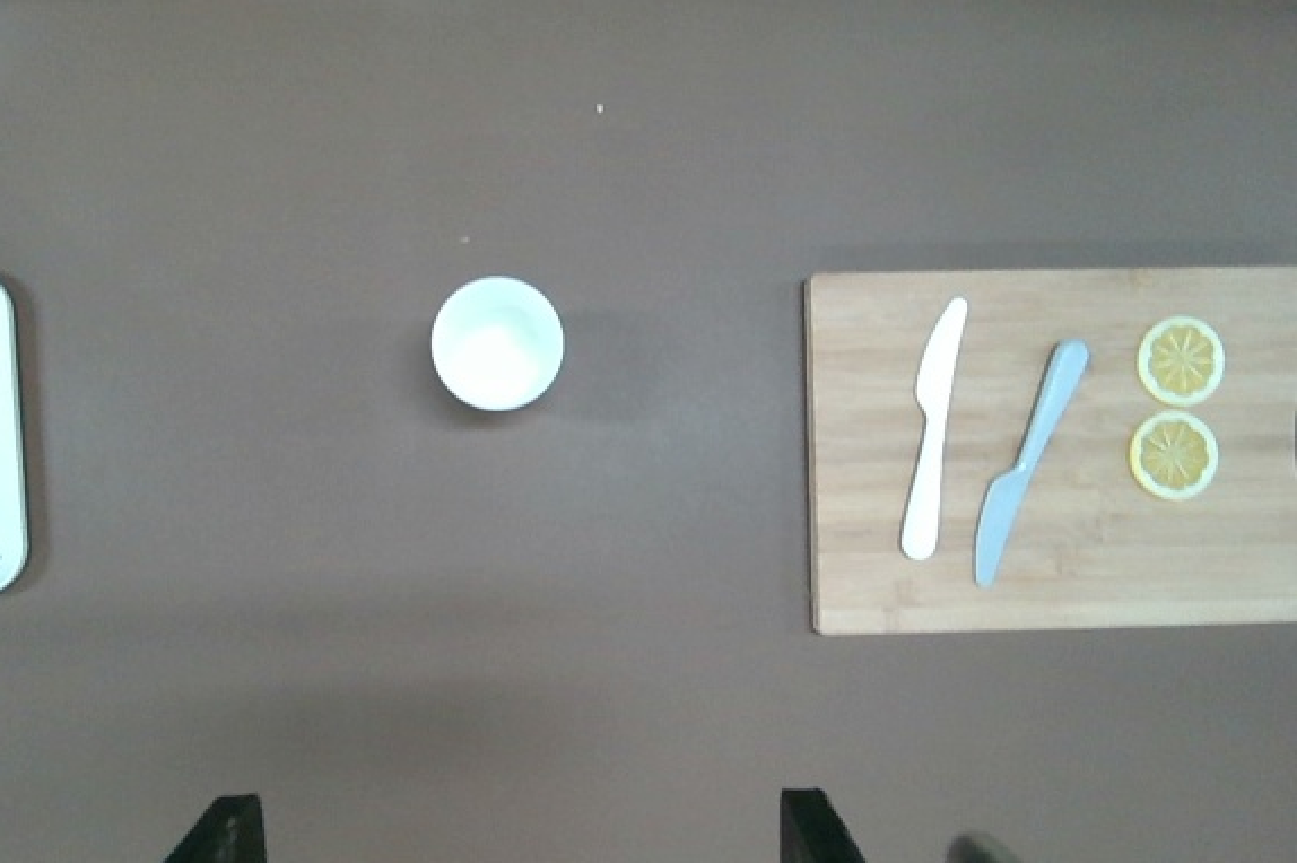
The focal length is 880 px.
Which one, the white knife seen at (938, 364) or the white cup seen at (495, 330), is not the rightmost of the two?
The white cup.

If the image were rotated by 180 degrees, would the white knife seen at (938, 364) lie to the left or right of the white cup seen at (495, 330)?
Left.

